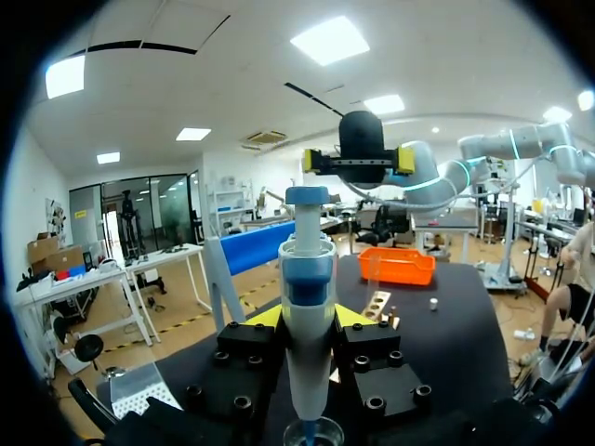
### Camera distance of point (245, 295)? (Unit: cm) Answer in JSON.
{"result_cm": 226.7}

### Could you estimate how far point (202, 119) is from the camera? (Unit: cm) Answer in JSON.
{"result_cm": 257.5}

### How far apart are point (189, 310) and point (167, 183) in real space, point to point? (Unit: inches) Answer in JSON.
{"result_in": 176.3}

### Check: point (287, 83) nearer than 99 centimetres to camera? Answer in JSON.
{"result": false}

